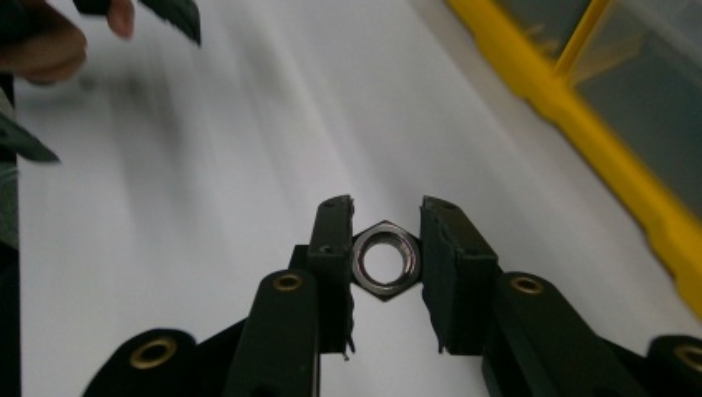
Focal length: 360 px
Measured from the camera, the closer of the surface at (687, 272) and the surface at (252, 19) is the surface at (687, 272).
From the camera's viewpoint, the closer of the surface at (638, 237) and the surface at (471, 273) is the surface at (471, 273).
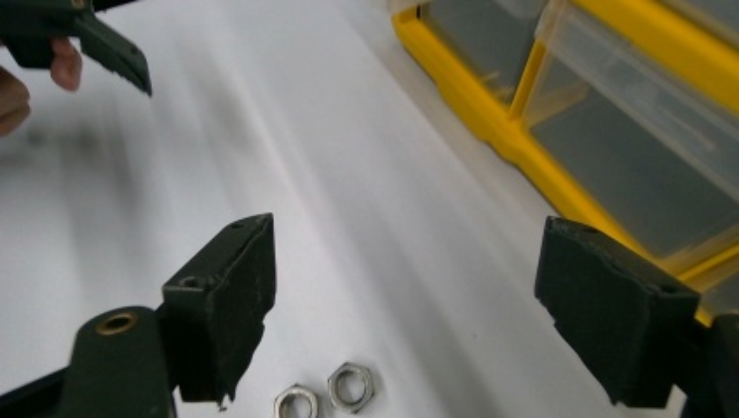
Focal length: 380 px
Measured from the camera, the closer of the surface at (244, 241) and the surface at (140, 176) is the surface at (244, 241).
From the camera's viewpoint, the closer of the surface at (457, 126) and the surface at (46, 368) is the surface at (46, 368).
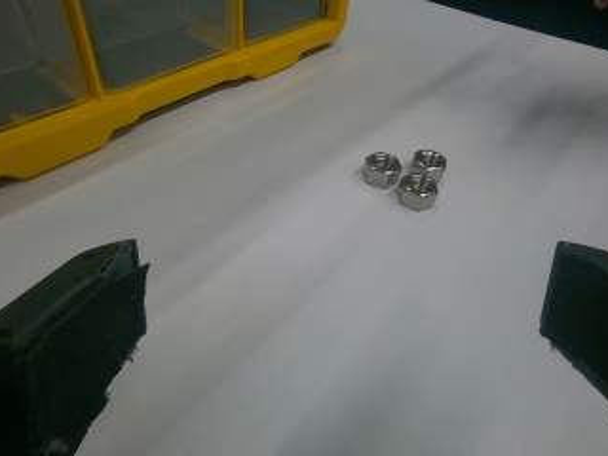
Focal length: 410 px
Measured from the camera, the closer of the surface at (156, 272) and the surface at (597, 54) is the surface at (156, 272).
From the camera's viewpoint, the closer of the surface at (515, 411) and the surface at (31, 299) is the surface at (31, 299).
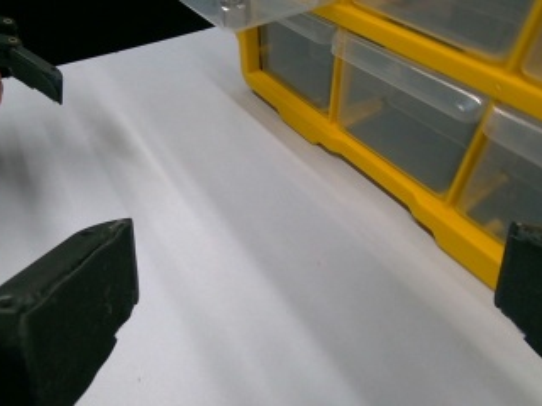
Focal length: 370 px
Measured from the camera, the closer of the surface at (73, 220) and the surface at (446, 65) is the surface at (446, 65).
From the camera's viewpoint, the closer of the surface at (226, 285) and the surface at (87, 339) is the surface at (87, 339).
